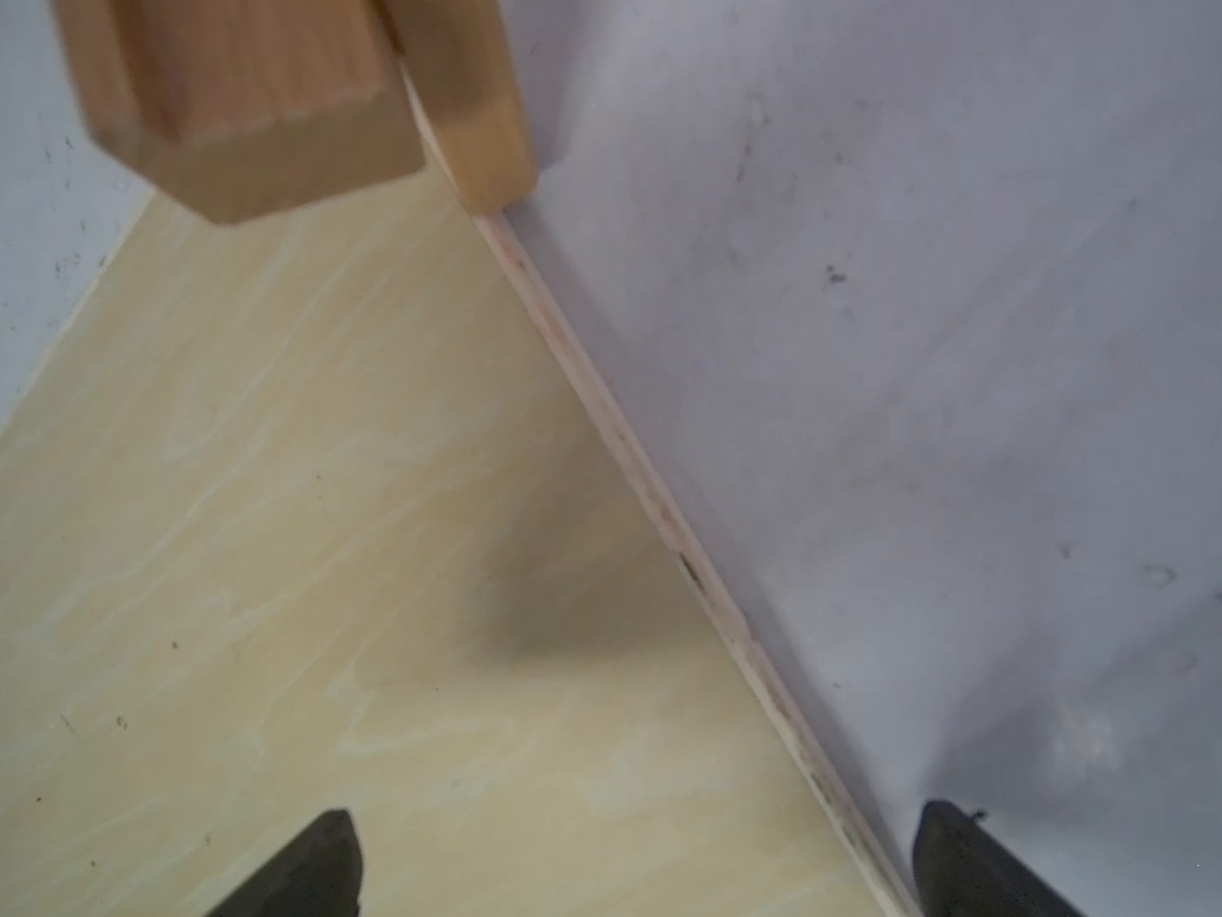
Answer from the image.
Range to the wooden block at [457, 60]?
~7.3cm.
